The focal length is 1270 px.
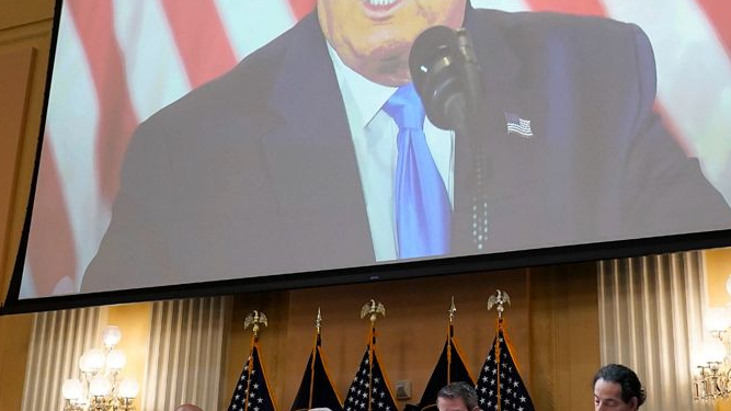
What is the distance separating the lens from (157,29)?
7604mm

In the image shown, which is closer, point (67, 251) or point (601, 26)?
point (601, 26)

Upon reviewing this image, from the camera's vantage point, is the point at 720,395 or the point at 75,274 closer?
the point at 720,395

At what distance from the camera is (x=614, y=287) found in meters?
6.30

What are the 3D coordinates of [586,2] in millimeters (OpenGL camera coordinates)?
(1083, 995, -6278)

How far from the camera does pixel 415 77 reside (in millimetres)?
6615

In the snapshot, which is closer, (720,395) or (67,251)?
(720,395)

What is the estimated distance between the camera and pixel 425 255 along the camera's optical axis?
20.6 ft

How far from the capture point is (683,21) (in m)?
6.03

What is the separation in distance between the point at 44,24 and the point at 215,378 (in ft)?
10.1

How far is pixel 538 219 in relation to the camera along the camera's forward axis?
6050 millimetres

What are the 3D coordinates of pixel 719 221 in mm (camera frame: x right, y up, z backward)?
(1551, -69, -5713)

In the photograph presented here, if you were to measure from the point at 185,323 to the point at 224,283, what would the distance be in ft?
2.23

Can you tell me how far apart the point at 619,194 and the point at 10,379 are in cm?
414

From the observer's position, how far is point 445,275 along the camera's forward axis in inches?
258

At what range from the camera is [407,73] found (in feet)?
21.8

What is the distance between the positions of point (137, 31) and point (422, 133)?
216 cm

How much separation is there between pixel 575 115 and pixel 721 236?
903 mm

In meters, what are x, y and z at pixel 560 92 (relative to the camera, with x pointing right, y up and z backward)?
(0.94, 0.55, -6.21)

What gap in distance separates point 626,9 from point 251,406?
111 inches

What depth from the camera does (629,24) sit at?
6.14m
